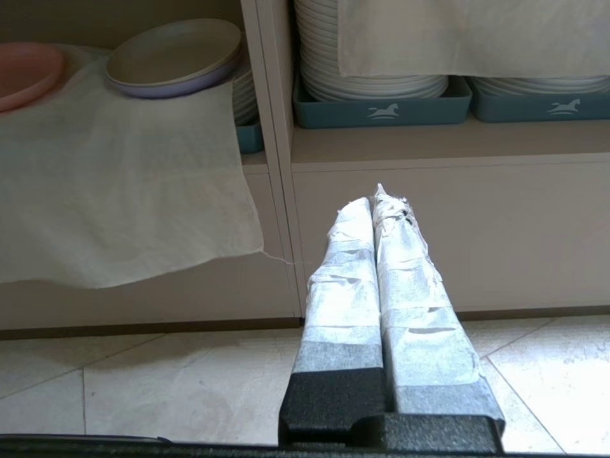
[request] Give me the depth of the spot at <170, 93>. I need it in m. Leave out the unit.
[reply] 0.538
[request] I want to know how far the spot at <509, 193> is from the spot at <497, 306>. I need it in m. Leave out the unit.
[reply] 0.273
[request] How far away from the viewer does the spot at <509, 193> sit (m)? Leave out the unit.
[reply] 0.561
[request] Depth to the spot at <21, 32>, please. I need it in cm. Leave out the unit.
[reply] 78.1
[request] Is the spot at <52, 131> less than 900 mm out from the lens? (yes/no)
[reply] yes
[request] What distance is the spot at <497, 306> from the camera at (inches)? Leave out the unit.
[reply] 29.1
